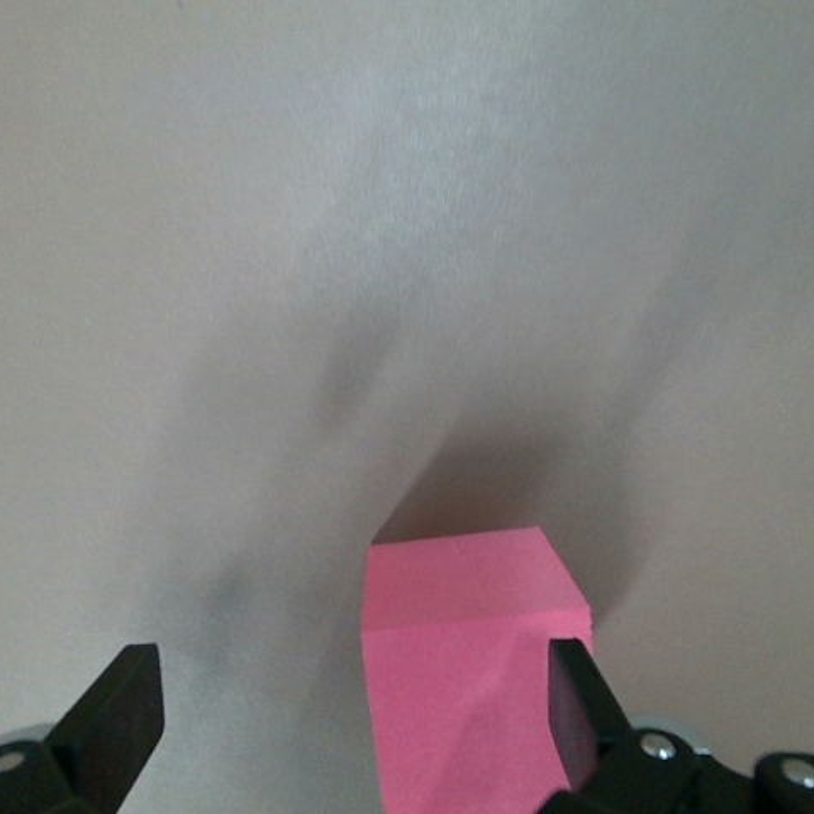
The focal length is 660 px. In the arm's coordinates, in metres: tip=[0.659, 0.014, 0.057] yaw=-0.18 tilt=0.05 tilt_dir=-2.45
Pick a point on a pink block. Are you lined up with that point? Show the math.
Pink block: pixel (462, 611)
Where the gripper would land: (362, 618)
Error right in the image ≈ 0.027 m
Error up in the image ≈ 0.002 m
Image right, in the arm's axes = (cos(yaw), sin(yaw)) = (cos(-0.18), sin(-0.18)) = (0.984, -0.179)
Image up, in the arm's axes = (-sin(yaw), cos(yaw)) = (0.179, 0.984)
Move = error right * image right + error up * image up = 0.027 * (0.984, -0.179) + 0.002 * (0.179, 0.984) = (0.027, -0.003) m
Goal = tip + move = (0.659, 0.014) + (0.027, -0.003) = (0.686, 0.011) m
Distance to move = sqrt(0.027^2 + (-0.003)^2) = 0.027 m
Lined up (within 0.02 m)? 0.027 >= 0.02, so no
